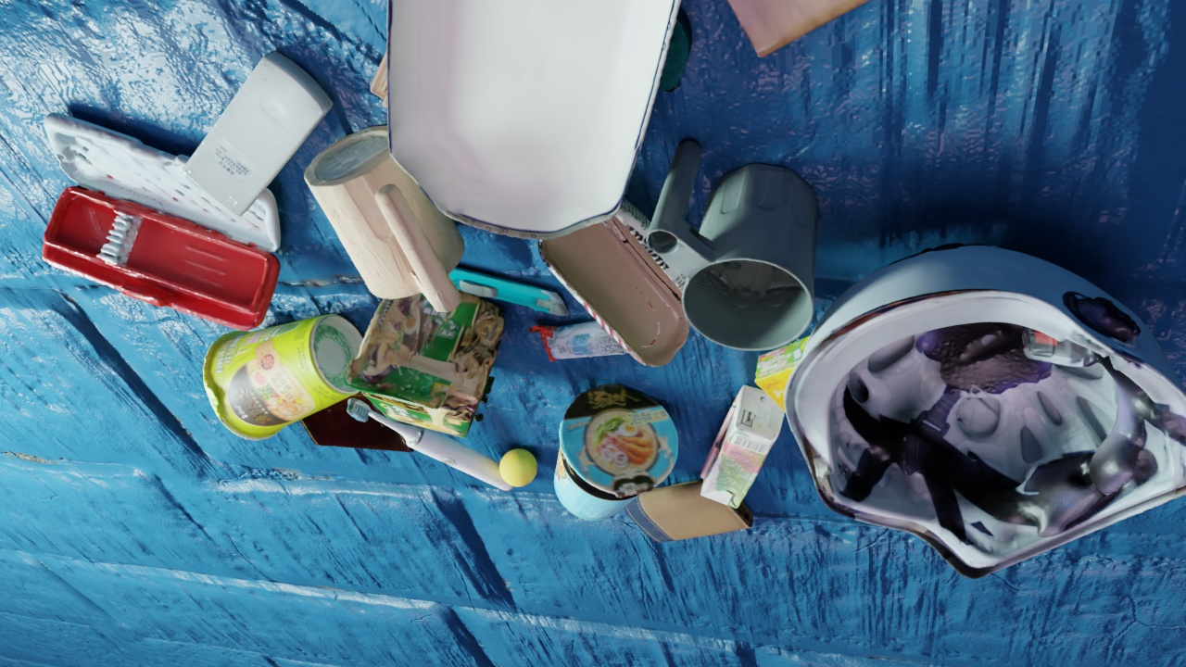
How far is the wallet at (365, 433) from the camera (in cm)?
93.7
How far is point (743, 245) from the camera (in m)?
0.526
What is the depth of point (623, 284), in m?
0.599
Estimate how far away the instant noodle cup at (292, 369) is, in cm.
81.7
